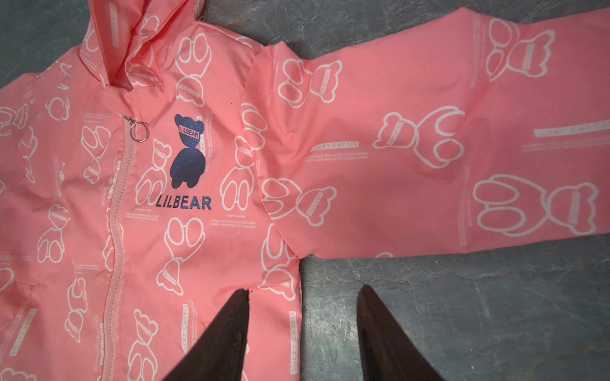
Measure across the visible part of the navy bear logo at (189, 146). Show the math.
Real size: about 6.0 cm
Edge pixels: (186, 182), (192, 119)
Size in pixels = sqrt((192 - 186)^2 + (182 - 119)^2) = 63 px
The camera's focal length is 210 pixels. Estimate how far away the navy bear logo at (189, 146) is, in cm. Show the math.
Distance = focal length * real size / size in pixels = 210 * 6.0 / 63 = 20.0 cm
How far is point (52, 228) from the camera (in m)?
0.264
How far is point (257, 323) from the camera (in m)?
0.182
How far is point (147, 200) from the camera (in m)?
0.225
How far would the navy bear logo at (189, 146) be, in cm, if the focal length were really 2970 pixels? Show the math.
Distance = focal length * real size / size in pixels = 2970 * 6.0 / 63 = 282.9 cm
